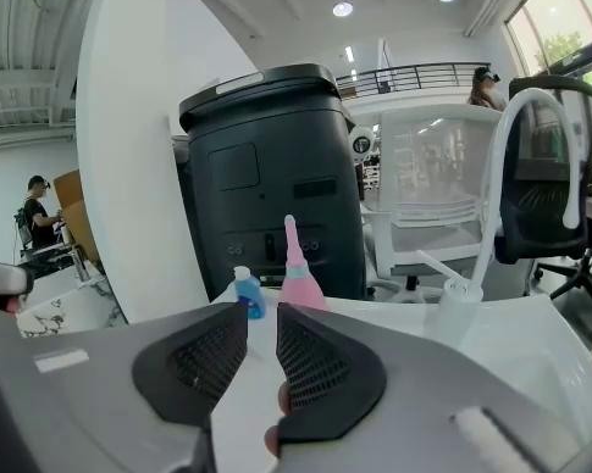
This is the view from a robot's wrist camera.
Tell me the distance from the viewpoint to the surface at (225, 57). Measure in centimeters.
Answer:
162.0 centimetres
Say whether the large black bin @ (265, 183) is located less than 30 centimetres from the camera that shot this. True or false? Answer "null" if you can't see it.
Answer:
False
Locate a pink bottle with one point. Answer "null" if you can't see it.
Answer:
(298, 273)
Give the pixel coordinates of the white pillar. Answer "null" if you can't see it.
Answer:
(125, 154)
